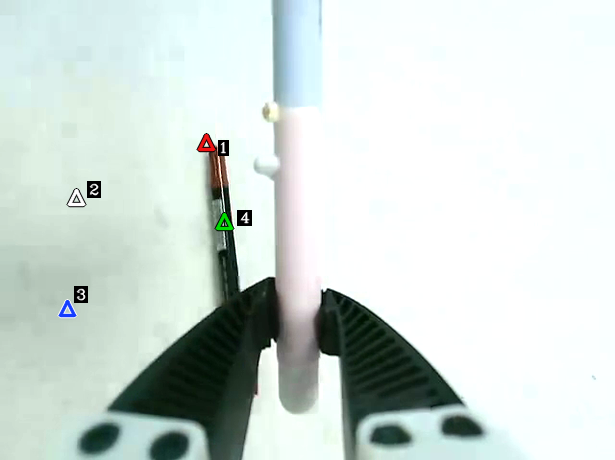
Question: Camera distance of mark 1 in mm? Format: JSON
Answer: {"answer_mm": 254}

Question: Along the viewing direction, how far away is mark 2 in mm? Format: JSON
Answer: {"answer_mm": 236}

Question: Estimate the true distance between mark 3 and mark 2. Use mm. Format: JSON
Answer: {"answer_mm": 59}

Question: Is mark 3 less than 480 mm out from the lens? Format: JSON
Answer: {"answer": true}

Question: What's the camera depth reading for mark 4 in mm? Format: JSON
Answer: {"answer_mm": 242}

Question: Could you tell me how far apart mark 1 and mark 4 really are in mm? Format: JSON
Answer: {"answer_mm": 50}

